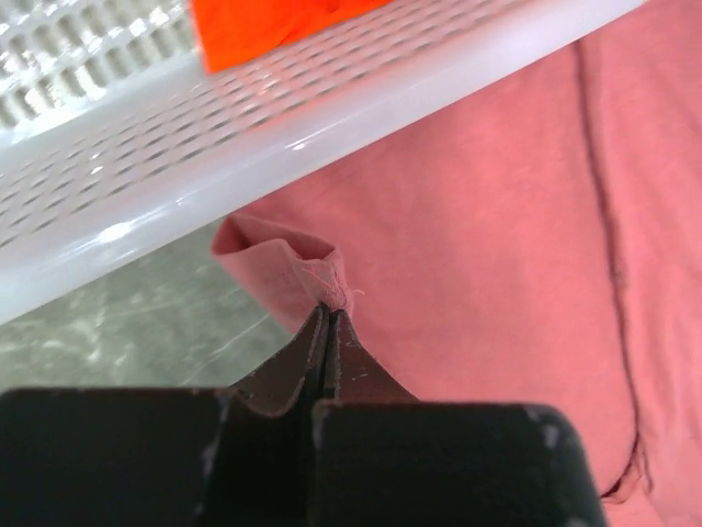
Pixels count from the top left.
Query: Need to know the nearer one: the spot at <621, 178> or the pinched cloth at <307, 269>. Answer in a sentence.
Result: I'd say the pinched cloth at <307, 269>.
Query: Is the spot at <616, 219> nearer to the camera than the spot at <344, 150>, or the other way round? Answer in a sentence.
Result: The spot at <344, 150> is nearer the lens.
Query: What's the depth to the spot at <546, 299>? Tell me briefly.
Result: Somewhere near 28.6 centimetres.
Query: How far from the camera would you say the spot at <343, 98> is? Answer in a sentence.
Result: The spot at <343, 98> sits about 12.0 centimetres away.
Query: Is the camera more than 30 centimetres away from the spot at <325, 171>?
Result: no
